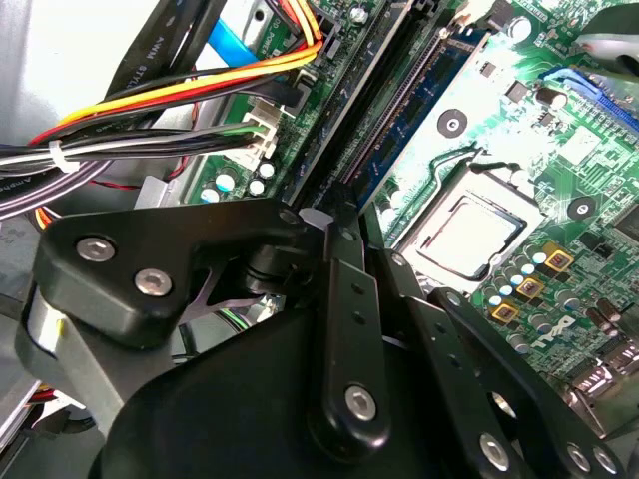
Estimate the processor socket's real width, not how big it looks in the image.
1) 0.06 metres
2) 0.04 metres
1) 0.06 metres
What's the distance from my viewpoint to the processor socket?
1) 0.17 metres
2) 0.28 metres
1) 0.17 metres
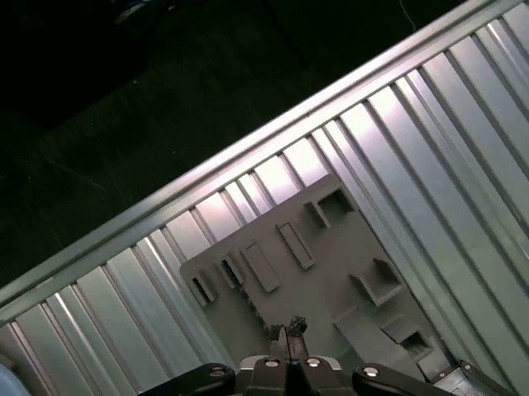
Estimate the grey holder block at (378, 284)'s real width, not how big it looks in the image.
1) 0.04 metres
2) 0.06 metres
1) 0.04 metres
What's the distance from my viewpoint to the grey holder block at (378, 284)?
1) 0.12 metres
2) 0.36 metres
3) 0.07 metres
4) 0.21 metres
2) 0.36 metres
